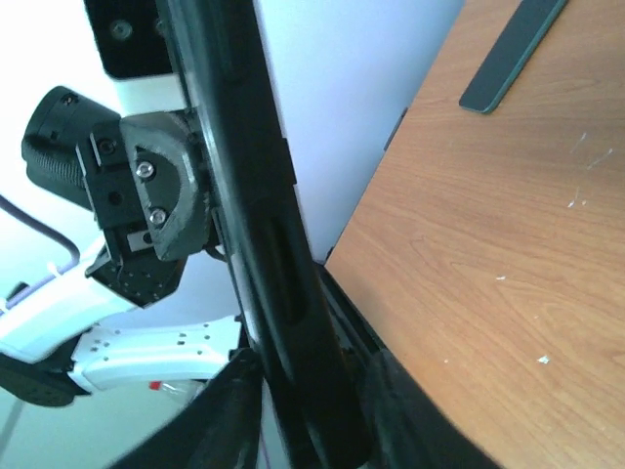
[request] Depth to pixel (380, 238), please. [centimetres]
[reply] Approx. 55.3 centimetres
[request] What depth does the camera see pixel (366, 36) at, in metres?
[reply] Approx. 0.660 metres
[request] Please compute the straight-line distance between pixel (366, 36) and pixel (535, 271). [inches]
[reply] Approx. 20.3 inches
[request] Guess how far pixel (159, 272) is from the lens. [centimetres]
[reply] Approx. 29.5 centimetres
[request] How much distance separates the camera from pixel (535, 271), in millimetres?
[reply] Approx. 316 millimetres
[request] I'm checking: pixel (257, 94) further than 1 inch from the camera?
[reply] Yes
